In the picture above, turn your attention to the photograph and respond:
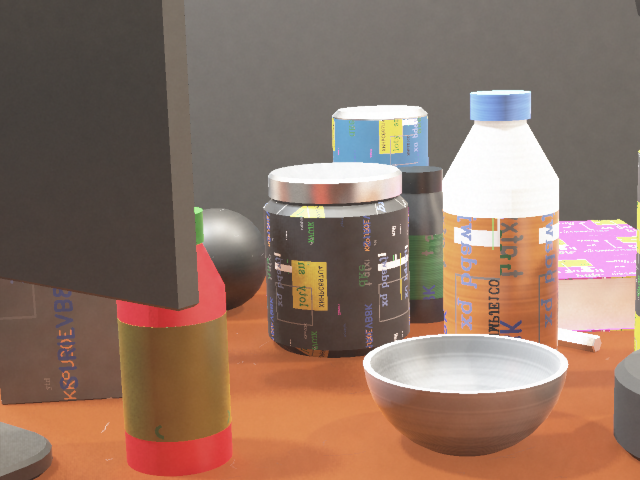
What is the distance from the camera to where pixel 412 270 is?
704mm

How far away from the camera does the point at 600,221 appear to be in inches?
33.46

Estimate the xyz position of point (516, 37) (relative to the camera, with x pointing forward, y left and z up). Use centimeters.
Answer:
(118.7, -20.1, 20.7)

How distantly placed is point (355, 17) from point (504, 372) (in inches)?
26.97

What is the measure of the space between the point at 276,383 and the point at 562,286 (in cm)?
18.6

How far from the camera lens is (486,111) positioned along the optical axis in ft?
1.877

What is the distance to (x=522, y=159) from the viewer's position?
56.8cm

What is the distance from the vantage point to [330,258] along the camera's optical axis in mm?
627

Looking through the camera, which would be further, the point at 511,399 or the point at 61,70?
the point at 511,399

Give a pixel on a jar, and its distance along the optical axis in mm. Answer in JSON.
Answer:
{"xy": [336, 258], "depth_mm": 627}

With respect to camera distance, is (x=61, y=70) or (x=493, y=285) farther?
(x=493, y=285)

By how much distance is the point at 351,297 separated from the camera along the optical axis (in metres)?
0.631

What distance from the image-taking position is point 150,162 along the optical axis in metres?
0.311

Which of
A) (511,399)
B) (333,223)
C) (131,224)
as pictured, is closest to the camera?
(131,224)

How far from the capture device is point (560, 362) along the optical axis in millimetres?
501

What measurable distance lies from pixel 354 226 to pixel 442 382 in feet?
0.382

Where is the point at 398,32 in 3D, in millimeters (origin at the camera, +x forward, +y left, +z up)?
(1169, -79, 209)

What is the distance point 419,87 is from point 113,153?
887 millimetres
